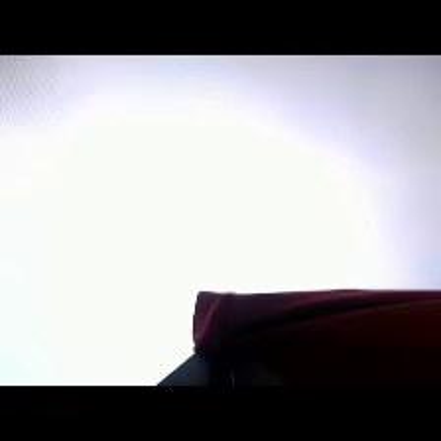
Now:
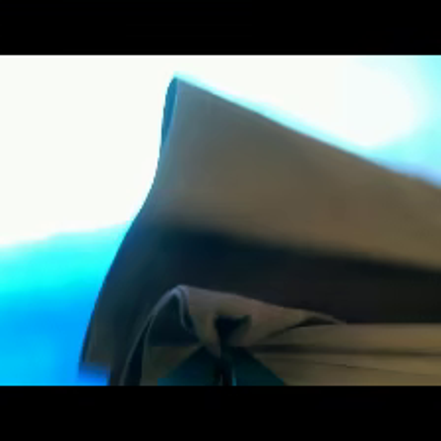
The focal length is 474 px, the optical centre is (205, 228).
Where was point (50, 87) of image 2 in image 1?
[151, 205]
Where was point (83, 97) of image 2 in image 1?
[175, 209]
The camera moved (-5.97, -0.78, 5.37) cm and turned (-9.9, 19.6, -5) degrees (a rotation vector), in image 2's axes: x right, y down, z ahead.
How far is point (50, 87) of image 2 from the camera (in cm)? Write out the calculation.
Same point in image 1: (151, 205)
Lens distortion: small
With the camera's turn undone = (151, 205) rotated by (9.9, -19.6, 5) degrees = (-25, 100)
Shift in x = -25 − 50 = -75 px
Pixels from centre = -25 − 205 = -230 px
Depth = (focal length × move right − pixels from centre × move ahead) / shift = (474 × (-5.97) − (-230) × 5.37) / (-75) = (-2829.78 − (-1235.1)) / (-75) = -1594.68 / (-75) = 21.3 cm
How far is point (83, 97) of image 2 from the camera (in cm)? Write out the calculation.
Same point in image 1: (175, 209)
Lens distortion: small
With the camera's turn undone = (175, 209) rotated by (9.9, -19.6, 5) degrees = (4, 109)
Shift in x = 4 − 83 = -79 px
Pixels from centre = 4 − 205 = -201 px
Depth = (focal length × move right − pixels from centre × move ahead) / shift = (474 × (-5.97) − (-201) × 5.37) / (-79) = (-2829.78 − (-1079.37)) / (-79) = -1750.41 / (-79) = 22.2 cm
